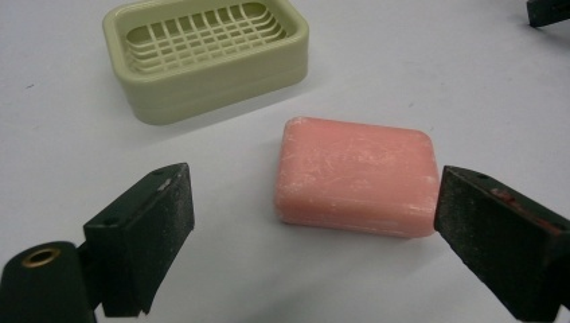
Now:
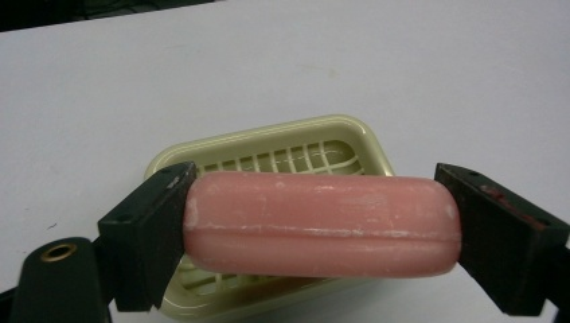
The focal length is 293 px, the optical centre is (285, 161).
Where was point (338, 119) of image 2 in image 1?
out of view
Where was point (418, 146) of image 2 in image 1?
[321, 14]
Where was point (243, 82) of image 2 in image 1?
out of view
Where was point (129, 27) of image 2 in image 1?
out of view
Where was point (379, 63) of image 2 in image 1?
out of view
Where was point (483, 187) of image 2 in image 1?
on the gripper
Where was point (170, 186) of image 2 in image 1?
on the gripper
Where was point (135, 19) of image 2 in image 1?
out of view
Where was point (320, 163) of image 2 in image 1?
[241, 18]
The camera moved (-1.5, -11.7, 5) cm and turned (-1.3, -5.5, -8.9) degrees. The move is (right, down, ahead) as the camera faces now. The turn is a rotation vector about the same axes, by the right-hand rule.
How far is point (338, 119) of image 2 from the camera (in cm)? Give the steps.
Same point in image 1: out of view, so can't triangulate
Depth ≈ 16.3 cm
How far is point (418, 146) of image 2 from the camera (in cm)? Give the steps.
Same point in image 1: (321, 14)
Lens distortion: small
With the camera's turn undone = (321, 14) rotated by (1.3, 5.5, 8.9) degrees = (374, 12)
Parallax in y = 12 - 146 = -134 px
Pixels from centre = 12 - 161 = -149 px
Depth = (focal length × move down - pixels from centre × move ahead) / parallax = (293 × (-11.7) - (-149) × 5) / (-134) = (-3428.1 - (-745)) / (-134) = -2683.1 / (-134) = 20.0 cm
